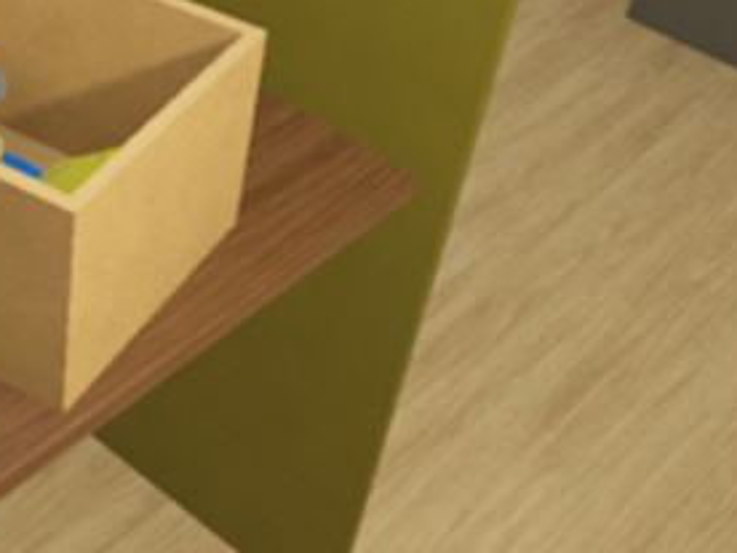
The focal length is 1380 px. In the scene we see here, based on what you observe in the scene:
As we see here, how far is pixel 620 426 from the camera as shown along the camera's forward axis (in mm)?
2505

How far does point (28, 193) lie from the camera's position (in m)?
0.986

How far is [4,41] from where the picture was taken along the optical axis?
130.9 cm

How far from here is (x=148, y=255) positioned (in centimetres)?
115.2

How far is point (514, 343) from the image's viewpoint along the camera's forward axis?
2607 mm
